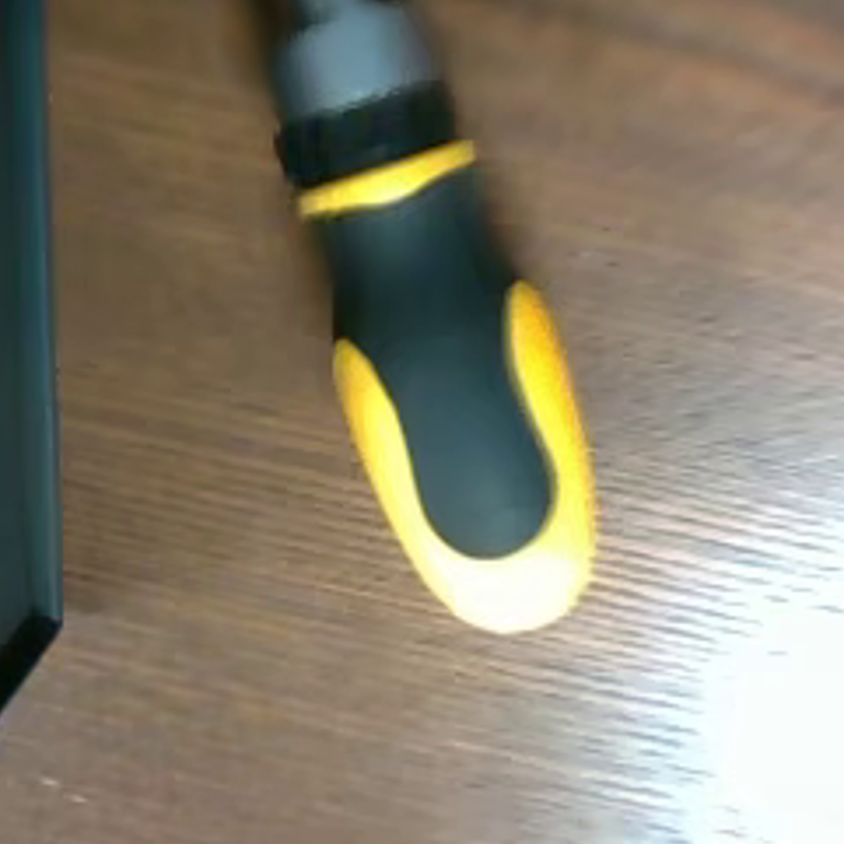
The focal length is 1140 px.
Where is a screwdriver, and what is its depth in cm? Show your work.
Pixel: (453, 379)
Endpoints: (304, 214), (473, 158)
Apparent size = √((473 - 304)² + (214 - 158)²) = 178 px
Real size ≈ 2.4 cm
Depth = focal length · real size / apparent size = 1140 · 2.4 / 178 = 15.4 cm
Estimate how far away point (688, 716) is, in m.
0.193
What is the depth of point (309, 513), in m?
0.184
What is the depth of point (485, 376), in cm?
14.7
